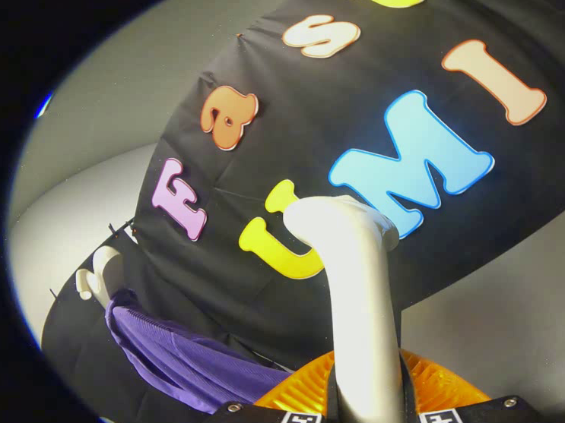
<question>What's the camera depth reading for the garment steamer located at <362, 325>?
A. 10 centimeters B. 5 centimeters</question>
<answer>A</answer>
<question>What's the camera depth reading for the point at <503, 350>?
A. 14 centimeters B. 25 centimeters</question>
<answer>A</answer>
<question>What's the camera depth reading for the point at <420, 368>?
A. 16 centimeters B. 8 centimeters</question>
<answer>B</answer>
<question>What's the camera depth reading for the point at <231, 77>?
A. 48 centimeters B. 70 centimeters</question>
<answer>B</answer>
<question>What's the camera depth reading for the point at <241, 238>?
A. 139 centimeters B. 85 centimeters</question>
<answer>B</answer>
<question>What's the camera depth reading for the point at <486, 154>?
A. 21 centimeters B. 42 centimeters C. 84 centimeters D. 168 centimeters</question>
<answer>B</answer>
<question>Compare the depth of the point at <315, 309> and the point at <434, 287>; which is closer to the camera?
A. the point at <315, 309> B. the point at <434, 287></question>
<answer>B</answer>
